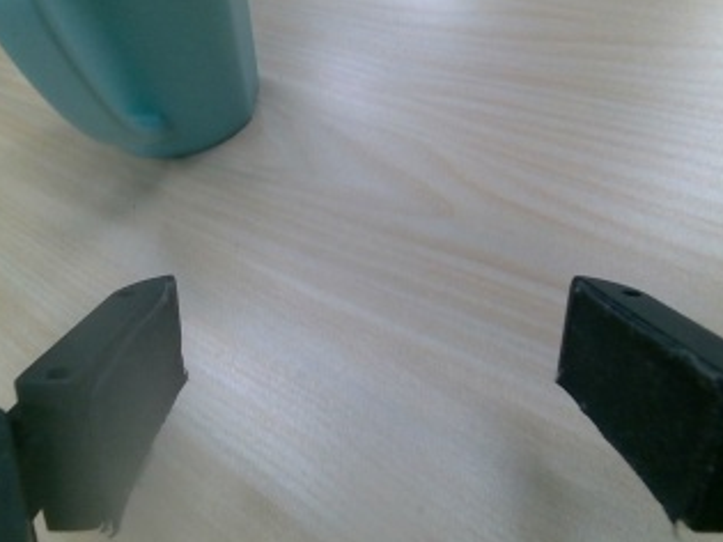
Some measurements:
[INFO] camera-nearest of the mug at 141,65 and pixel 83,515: Pixel 83,515.
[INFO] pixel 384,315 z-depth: 0.148 m.
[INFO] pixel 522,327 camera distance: 0.143 m.
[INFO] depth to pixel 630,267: 0.153 m.
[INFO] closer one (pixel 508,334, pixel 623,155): Pixel 508,334.
